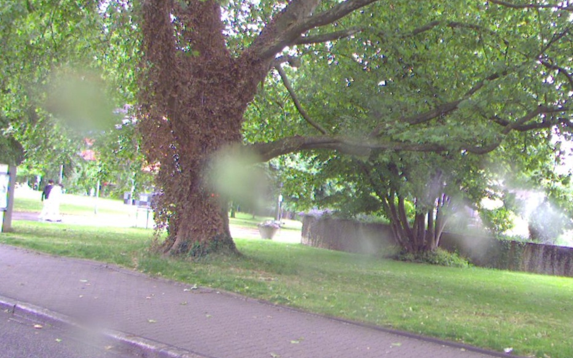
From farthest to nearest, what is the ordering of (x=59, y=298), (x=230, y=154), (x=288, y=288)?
(x=230, y=154) > (x=288, y=288) > (x=59, y=298)

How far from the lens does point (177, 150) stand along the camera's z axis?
1338cm

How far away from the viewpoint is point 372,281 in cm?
1397

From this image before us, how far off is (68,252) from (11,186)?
15.2ft

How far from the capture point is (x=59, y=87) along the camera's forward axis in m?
19.7

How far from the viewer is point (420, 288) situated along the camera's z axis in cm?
1373

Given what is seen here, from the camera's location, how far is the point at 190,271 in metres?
12.1

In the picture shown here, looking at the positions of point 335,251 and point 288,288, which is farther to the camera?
point 335,251

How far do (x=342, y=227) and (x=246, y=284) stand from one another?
18870mm

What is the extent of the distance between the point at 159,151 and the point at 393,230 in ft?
51.9

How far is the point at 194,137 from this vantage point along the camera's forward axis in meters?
13.3

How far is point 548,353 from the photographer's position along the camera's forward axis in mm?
6982

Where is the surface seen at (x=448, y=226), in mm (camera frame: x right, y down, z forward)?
(7553, 2089, 27614)

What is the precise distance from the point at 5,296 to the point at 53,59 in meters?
12.1

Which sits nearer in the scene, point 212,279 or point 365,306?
point 365,306

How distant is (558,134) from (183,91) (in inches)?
386

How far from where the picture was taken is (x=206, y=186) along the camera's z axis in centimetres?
1368

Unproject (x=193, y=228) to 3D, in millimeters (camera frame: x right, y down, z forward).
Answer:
(-2002, 1094, 13926)

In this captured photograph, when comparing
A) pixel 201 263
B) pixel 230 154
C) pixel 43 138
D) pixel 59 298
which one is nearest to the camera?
pixel 59 298

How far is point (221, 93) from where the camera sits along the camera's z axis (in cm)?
1350

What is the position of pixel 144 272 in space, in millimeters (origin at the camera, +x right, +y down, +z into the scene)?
(-2646, 1733, 11999)

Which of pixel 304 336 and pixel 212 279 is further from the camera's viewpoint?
pixel 212 279

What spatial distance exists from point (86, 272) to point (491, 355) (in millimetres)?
7825
